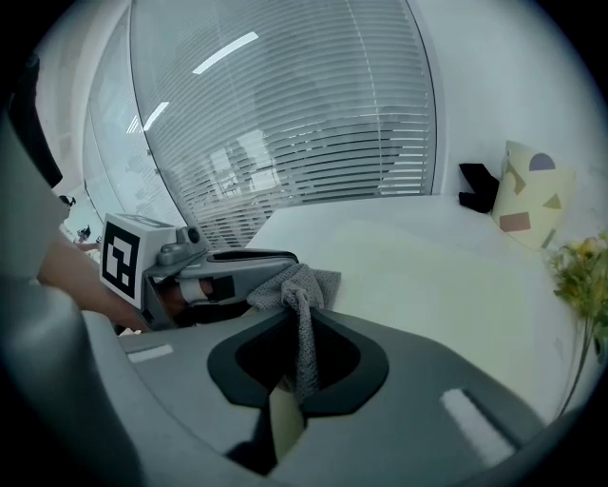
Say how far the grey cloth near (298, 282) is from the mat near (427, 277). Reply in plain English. roughly 17.9 cm
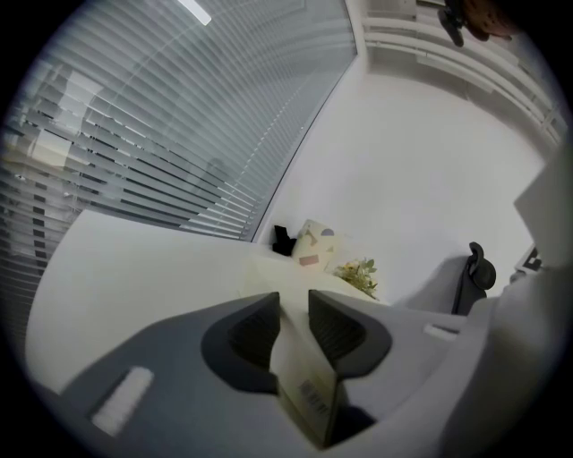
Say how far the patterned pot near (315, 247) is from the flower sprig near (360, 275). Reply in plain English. roughly 20.6 cm
